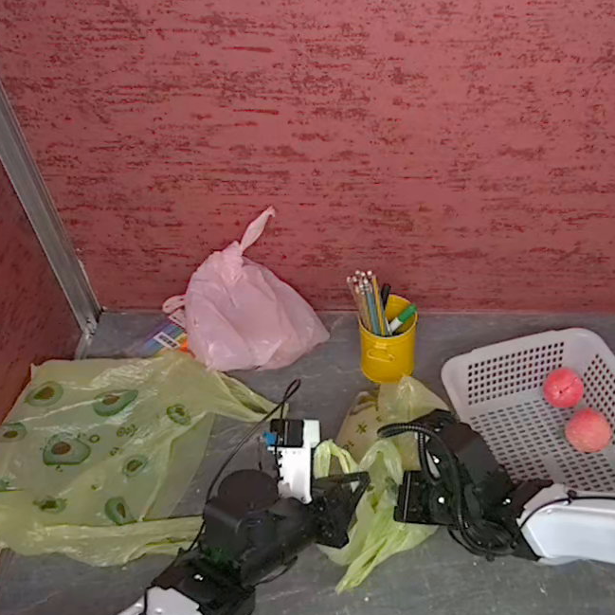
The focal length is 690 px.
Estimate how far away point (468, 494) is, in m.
0.754
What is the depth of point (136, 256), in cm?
117.0
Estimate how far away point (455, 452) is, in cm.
75.0
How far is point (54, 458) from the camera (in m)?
0.996
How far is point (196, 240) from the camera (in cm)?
114.3
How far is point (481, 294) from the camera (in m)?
1.227
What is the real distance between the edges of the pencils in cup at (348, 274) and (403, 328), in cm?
13.6
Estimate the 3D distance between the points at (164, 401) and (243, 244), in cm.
27.4
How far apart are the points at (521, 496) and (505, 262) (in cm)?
54.1
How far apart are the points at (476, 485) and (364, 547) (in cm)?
19.3
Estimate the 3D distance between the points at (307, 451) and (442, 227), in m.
0.522
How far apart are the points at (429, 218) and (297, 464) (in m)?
0.525
